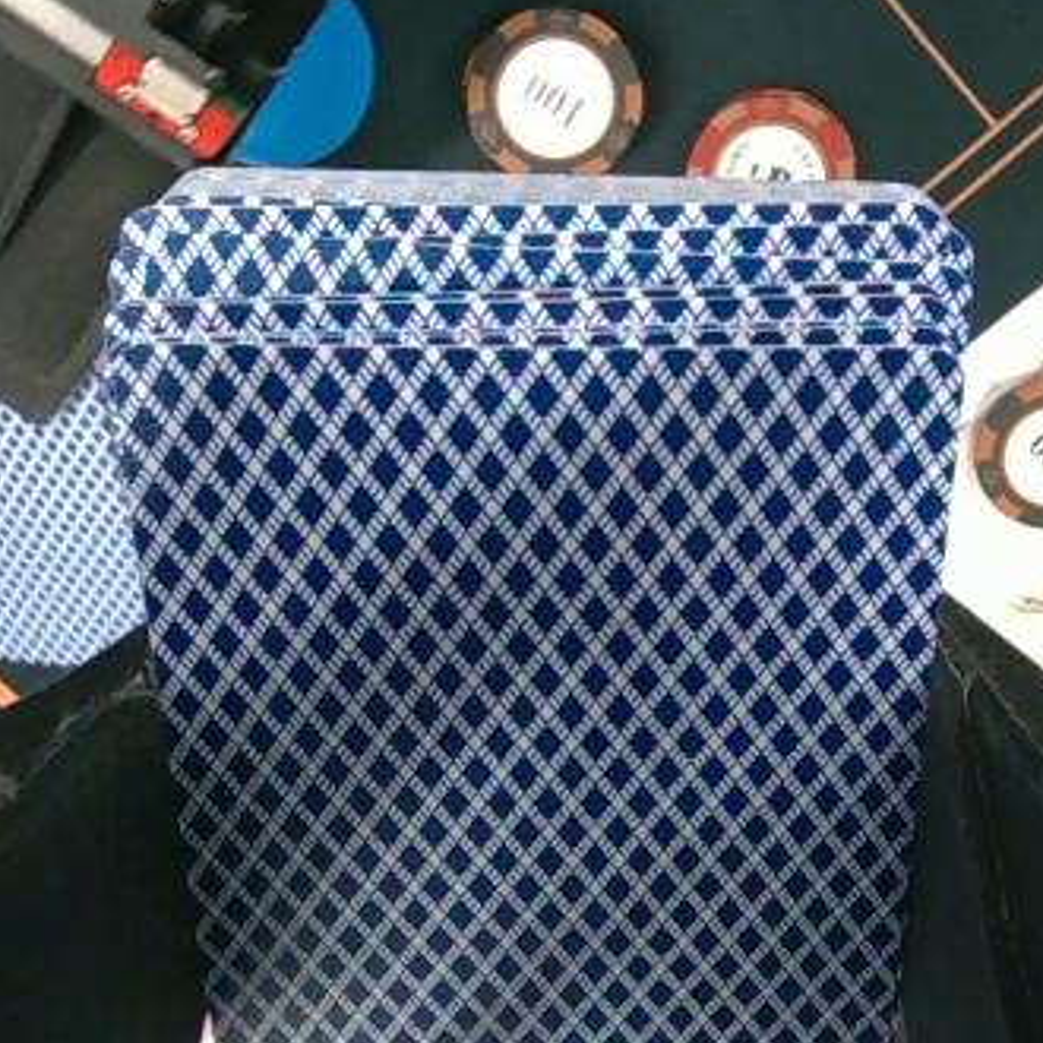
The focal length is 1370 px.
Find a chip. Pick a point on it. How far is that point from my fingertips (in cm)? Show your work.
Where the fingertips would meet: at (572, 603), depth ≈ 14.9 cm
Chip: at (554, 90), depth ≈ 31.1 cm
Forward = object depth − fingertip depth = 31.1 − 14.9 = 16.2 cm
Right of the fingertips ≈ -1.2 cm
Down from the fingertips ≈ -9.6 cm
Straight-line distance = √(forward² + right² + down²) = √(16.2² + (-1.2)² + (-9.6)²) = 18.9 cm
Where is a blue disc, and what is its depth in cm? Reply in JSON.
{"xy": [314, 112], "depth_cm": 33.2}
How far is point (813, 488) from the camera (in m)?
0.104
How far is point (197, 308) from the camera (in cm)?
10.1
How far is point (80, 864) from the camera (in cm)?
8.8
